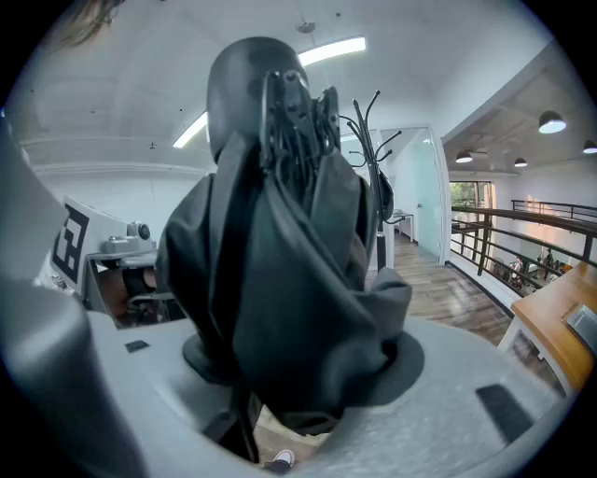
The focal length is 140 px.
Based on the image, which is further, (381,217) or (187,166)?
(187,166)

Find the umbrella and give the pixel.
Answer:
(279, 252)

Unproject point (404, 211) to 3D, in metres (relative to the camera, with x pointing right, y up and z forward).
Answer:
(2.916, 0.661, 3.403)

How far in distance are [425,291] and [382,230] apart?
154.6 centimetres

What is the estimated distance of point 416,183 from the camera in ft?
7.797

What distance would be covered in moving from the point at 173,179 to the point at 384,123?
4.853m

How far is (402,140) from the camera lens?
2029 mm

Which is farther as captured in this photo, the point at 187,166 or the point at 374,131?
the point at 187,166

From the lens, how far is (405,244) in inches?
124.77

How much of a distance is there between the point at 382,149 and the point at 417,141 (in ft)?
3.012

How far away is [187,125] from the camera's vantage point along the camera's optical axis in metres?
1.570

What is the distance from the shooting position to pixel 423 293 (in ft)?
4.448

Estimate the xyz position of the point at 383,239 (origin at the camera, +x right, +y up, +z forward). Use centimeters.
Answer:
(44.4, -2.4, 68.7)

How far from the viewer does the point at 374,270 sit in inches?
88.94

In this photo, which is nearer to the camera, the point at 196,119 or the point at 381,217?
the point at 381,217

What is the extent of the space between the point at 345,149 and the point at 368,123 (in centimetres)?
60.7

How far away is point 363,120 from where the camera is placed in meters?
0.592

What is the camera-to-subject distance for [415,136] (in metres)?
1.822
